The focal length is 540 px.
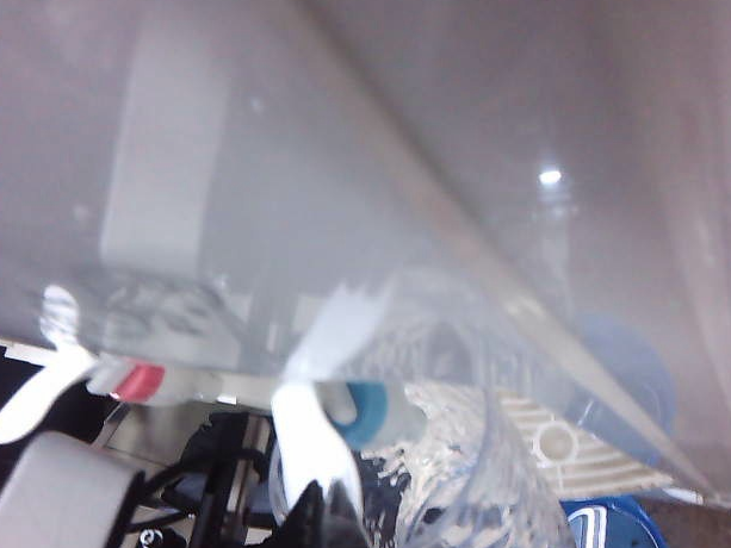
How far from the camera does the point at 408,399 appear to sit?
16.7 cm

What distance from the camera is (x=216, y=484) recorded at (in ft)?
0.64

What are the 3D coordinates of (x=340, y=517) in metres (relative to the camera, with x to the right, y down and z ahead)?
(-0.004, 0.038, 0.085)

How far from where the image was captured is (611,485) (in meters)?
0.27

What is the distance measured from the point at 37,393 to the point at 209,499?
7.5 centimetres

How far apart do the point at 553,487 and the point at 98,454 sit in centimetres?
24.0

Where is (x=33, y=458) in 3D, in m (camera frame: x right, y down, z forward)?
(-0.068, 0.038, 0.112)

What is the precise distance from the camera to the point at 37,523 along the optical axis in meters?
0.10

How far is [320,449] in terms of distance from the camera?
118 mm

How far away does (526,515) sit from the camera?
163mm

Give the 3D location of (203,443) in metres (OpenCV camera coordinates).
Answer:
(-0.062, 0.065, 0.210)

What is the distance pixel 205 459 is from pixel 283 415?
9.0cm

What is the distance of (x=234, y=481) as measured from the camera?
197 millimetres

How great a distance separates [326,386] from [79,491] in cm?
5.7

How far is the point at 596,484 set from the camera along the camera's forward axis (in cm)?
27.5

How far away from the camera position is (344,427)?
0.14 metres
